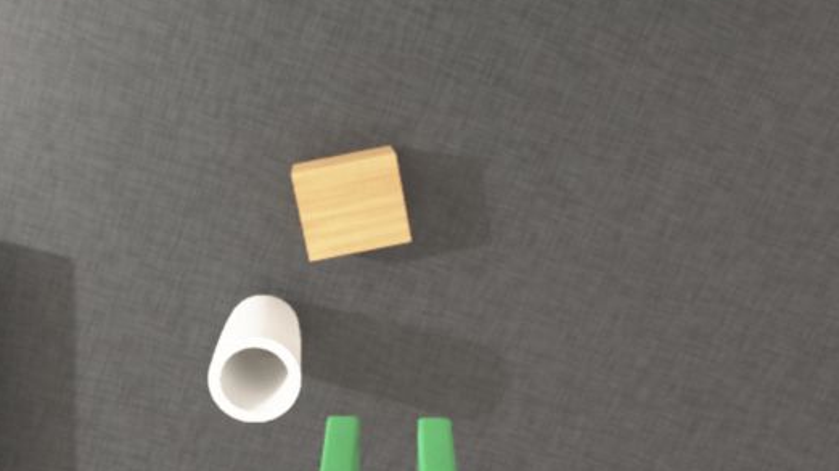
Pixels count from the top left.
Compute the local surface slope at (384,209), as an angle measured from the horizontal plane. 0 deg
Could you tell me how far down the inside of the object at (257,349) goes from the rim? 55 mm
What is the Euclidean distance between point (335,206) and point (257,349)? 81 mm
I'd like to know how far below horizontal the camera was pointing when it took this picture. 75 deg
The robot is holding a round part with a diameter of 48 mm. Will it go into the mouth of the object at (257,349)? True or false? false
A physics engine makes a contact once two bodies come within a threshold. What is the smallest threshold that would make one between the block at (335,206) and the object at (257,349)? 27 mm
